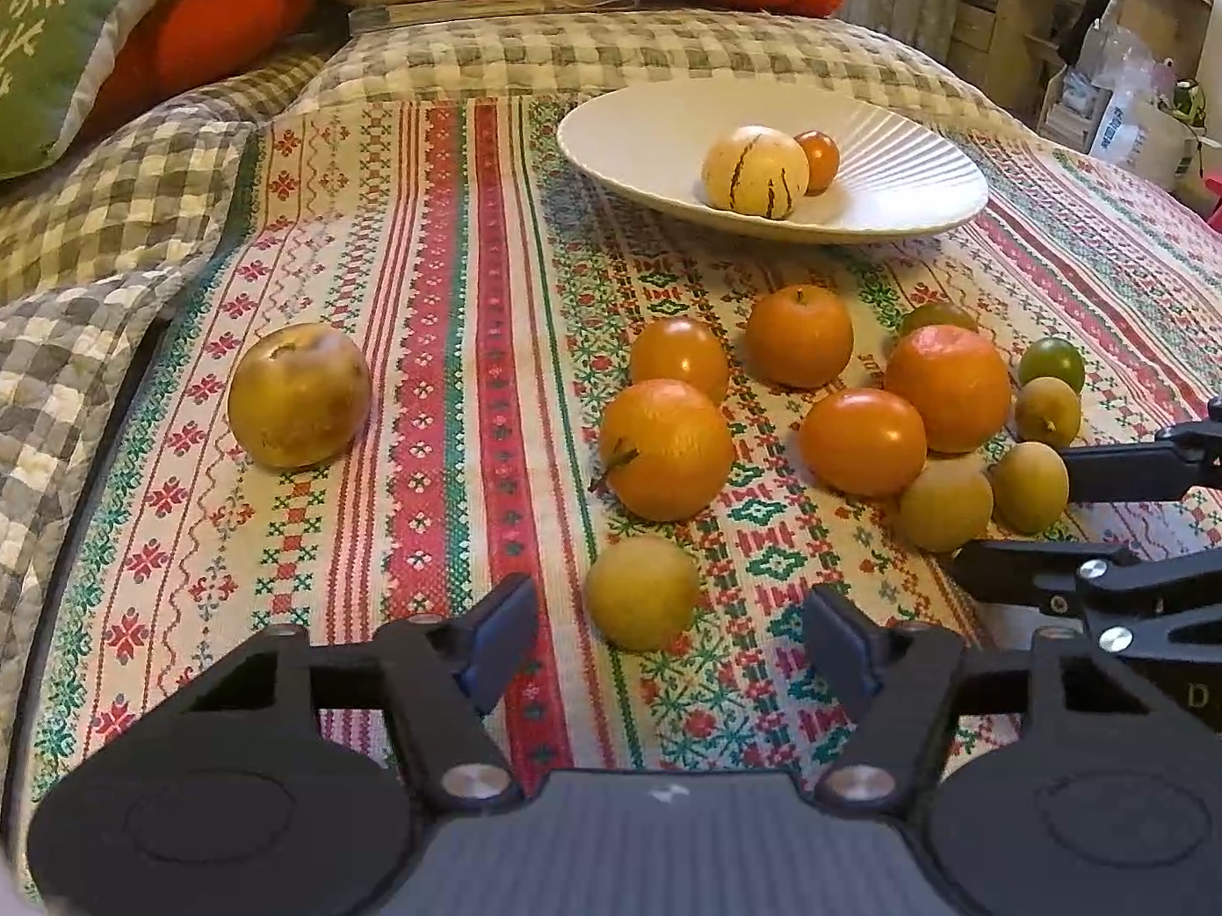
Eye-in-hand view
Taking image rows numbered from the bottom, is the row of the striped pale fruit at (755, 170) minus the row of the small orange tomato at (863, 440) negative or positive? Positive.
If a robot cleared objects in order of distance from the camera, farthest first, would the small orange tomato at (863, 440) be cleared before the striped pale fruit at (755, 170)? No.
